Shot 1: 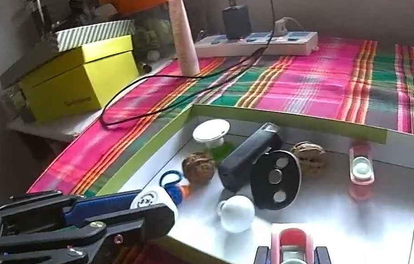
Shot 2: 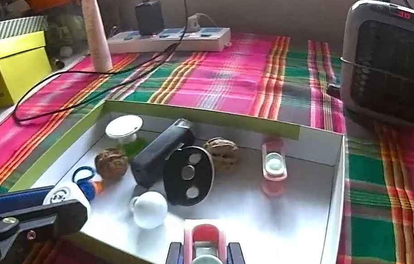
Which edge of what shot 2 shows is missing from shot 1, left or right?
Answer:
Right
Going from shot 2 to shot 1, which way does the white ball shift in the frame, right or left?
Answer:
Right
